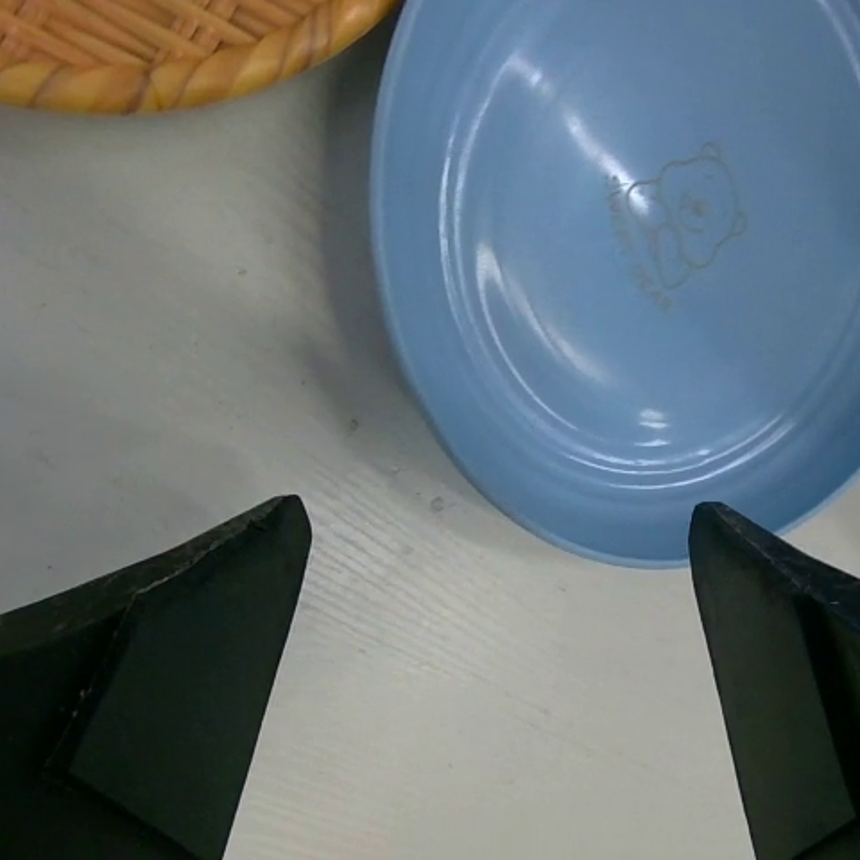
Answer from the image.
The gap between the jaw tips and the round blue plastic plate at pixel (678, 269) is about 0.111 meters.
